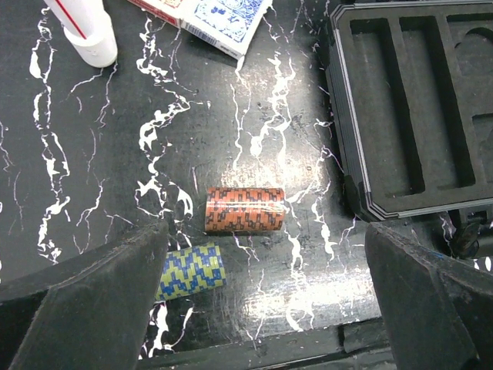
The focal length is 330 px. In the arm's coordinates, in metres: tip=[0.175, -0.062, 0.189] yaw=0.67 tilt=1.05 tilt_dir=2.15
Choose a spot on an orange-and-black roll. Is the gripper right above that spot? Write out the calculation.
Orange-and-black roll: pixel (243, 210)
Going straight down, the gripper lands at: (240, 235)
Gap right in the image ≈ 0.000 m
Gap up in the image ≈ 0.021 m
Image right, in the arm's axes = (cos(yaw), sin(yaw)) = (cos(0.67), sin(0.67)) = (0.784, 0.621)
Image up, in the arm's axes = (-sin(yaw), cos(yaw)) = (-0.621, 0.784)
Move = gap right × image right + gap up × image up = 0.000 × (0.784, 0.621) + 0.021 × (-0.621, 0.784) = (-0.013, 0.016) m
Target = tip + move = (0.175, -0.062) + (-0.013, 0.016) = (0.162, -0.046) m
Length of the move = √((-0.013)² + 0.016²) = 0.021 m
Lined up (within 0.02 m)? 0.021 ≥ 0.02, so no
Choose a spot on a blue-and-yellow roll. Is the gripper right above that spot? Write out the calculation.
Blue-and-yellow roll: pixel (193, 274)
Going straight down, the gripper lands at: (240, 235)
Gap right in the image ≈ -0.040 m
Gap up in the image ≈ -0.032 m
Image right, in the arm's axes = (cos(yaw), sin(yaw)) = (cos(0.67), sin(0.67)) = (0.784, 0.621)
Image up, in the arm's axes = (-sin(yaw), cos(yaw)) = (-0.621, 0.784)
Move = gap right × image right + gap up × image up = -0.040 × (0.784, 0.621) + (-0.032) × (-0.621, 0.784) = (-0.011, -0.050) m
Target = tip + move = (0.175, -0.062) + (-0.011, -0.050) = (0.164, -0.112) m
Length of the move = √((-0.011)² + (-0.050)²) = 0.051 m
Lined up (within 0.02 m)? 0.051 ≥ 0.02, so no
